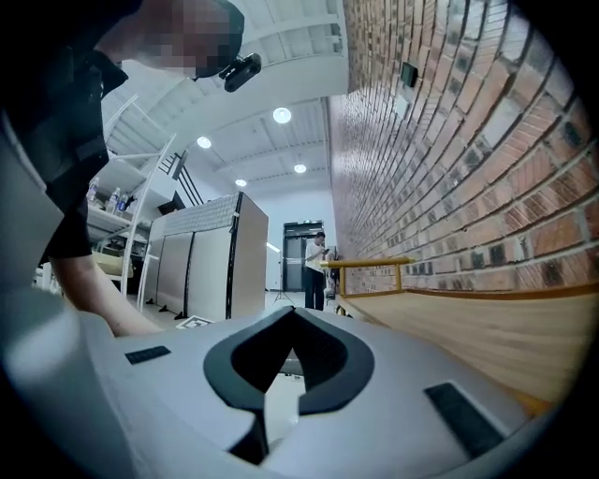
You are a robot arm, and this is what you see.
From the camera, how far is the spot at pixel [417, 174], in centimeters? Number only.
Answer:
45.3
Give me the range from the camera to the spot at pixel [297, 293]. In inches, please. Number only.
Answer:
215.9
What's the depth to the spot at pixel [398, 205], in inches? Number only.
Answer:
26.2
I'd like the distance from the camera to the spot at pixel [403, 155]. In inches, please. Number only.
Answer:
20.6
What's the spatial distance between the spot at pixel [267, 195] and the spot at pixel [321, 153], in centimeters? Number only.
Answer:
335.0
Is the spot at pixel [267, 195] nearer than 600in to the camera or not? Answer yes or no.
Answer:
yes
